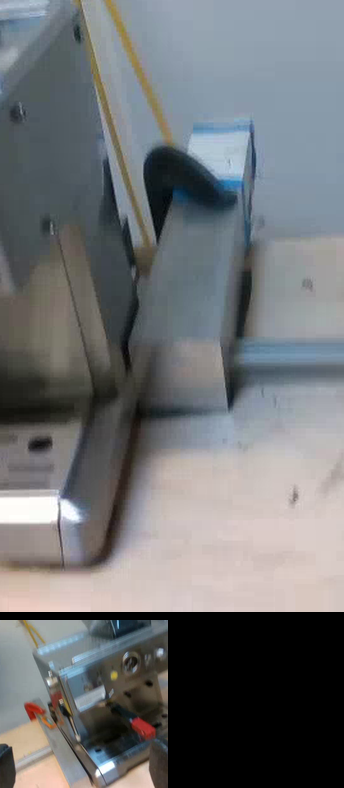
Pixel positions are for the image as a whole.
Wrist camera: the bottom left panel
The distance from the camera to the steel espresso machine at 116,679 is 442 mm.
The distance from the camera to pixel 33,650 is 592 mm.
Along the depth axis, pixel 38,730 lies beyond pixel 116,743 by 258 mm.
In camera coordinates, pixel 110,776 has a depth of 517 mm.
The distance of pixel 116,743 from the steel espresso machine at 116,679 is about 208 mm.
